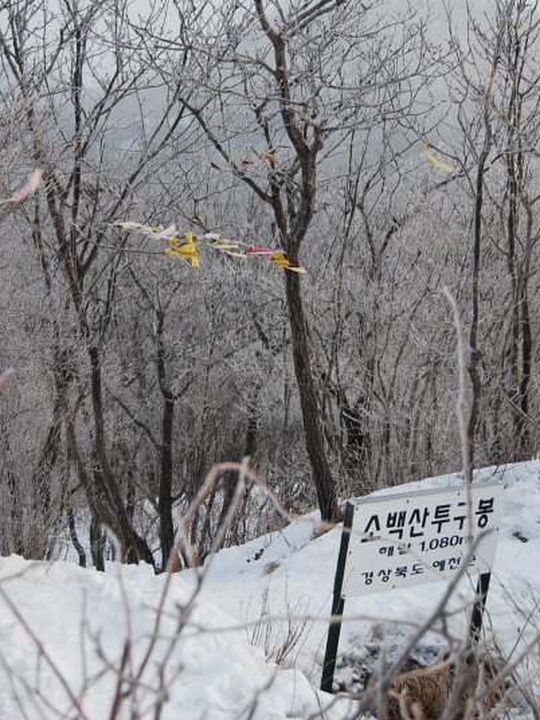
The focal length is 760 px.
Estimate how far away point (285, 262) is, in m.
6.00
